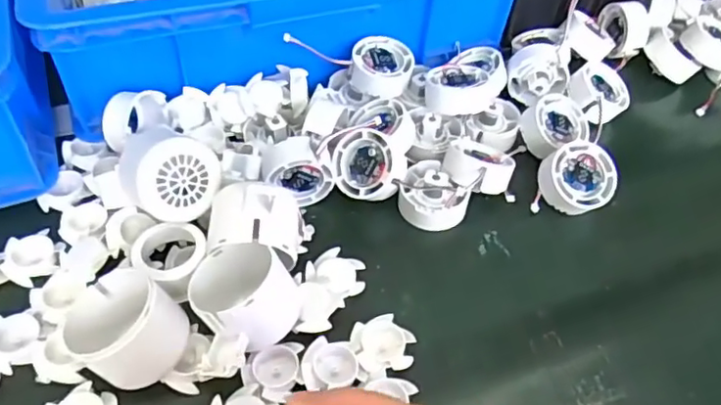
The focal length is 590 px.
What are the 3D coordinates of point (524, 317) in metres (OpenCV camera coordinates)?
(0.114, 0.080, 0.411)

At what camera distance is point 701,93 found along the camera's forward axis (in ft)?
1.97

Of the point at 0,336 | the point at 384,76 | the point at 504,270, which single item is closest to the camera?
the point at 0,336

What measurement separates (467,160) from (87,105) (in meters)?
0.30

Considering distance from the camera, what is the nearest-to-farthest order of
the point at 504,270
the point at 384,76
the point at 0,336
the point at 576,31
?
the point at 0,336 < the point at 504,270 < the point at 384,76 < the point at 576,31

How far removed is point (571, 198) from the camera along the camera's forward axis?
1.477 feet

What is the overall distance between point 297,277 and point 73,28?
0.23 m

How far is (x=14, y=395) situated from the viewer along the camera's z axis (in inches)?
13.97

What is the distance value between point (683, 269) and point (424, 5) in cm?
29.8

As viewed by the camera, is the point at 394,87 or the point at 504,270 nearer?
the point at 504,270

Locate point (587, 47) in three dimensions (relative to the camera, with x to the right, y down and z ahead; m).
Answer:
(0.222, -0.152, 0.576)

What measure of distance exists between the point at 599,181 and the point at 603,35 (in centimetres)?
21.7

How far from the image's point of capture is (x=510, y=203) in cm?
47.2

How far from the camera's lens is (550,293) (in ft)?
1.39

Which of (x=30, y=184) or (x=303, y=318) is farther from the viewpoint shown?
(x=30, y=184)

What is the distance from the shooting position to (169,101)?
18.51 inches

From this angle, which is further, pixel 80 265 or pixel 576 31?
pixel 576 31

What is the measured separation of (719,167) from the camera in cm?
51.8

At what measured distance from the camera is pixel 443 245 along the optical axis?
450 mm

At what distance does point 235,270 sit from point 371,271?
9.8cm

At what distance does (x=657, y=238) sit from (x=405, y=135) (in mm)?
211

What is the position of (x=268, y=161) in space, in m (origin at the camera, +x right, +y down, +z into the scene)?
(-0.069, -0.031, 0.443)

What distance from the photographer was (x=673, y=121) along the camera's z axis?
60.5 cm
